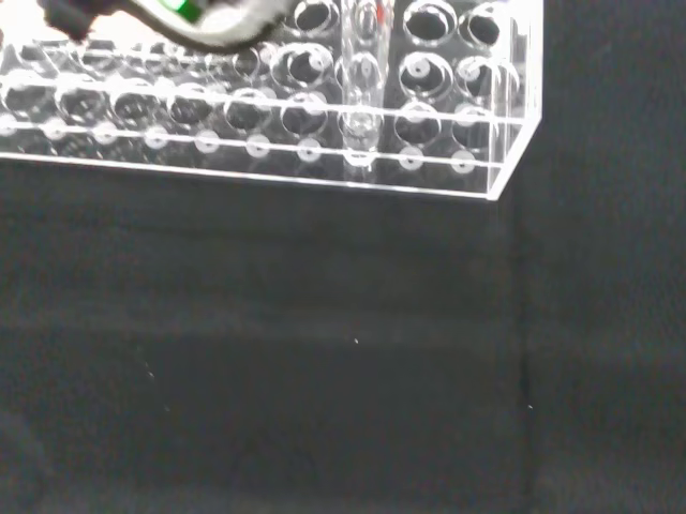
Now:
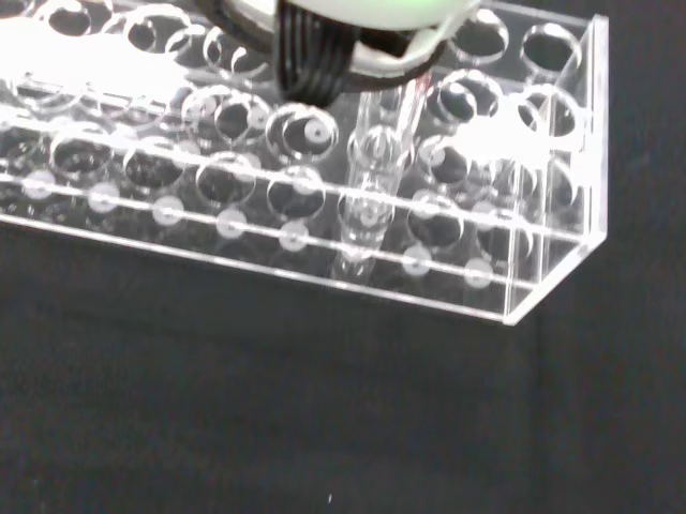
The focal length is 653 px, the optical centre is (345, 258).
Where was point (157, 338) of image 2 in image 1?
[212, 240]
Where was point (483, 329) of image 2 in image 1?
[472, 207]
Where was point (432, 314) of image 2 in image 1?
[428, 199]
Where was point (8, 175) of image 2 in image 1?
[79, 127]
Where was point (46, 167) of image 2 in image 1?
[106, 118]
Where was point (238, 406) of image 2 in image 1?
[281, 284]
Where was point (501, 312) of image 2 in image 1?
[485, 190]
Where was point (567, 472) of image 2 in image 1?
[545, 310]
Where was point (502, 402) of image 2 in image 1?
[489, 262]
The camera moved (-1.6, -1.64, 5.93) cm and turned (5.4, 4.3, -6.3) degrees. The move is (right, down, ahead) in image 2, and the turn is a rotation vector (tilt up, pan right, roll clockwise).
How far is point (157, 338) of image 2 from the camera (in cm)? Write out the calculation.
Same point in image 1: (212, 240)
Lens distortion: small
With the camera's turn undone = (212, 240) rotated by (-5.4, -4.3, 6.3) degrees = (159, 284)
Disparity in y = 284 - 338 = -54 px
Pixels from centre = 284 - 258 = 26 px
Depth = (focal length × move down - pixels from centre × move ahead) / disparity = (653 × (-1.64) - 26 × 5.93) / (-54) = (-1070.92 - 154.18) / (-54) = -1225.1 / (-54) = 22.7 cm
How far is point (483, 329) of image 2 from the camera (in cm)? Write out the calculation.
Same point in image 1: (472, 207)
Lens distortion: small
With the camera's turn undone = (472, 207) rotated by (-5.4, -4.3, 6.3) degrees = (423, 280)
Disparity in x = 423 - 483 = -60 px
Pixels from centre = 423 - 345 = 78 px
Depth = (focal length × move right - pixels from centre × move ahead) / disparity = (653 × (-1.6) - 78 × 5.93) / (-60) = (-1044.8 - 462.54) / (-60) = -1507.34 / (-60) = 25.1 cm
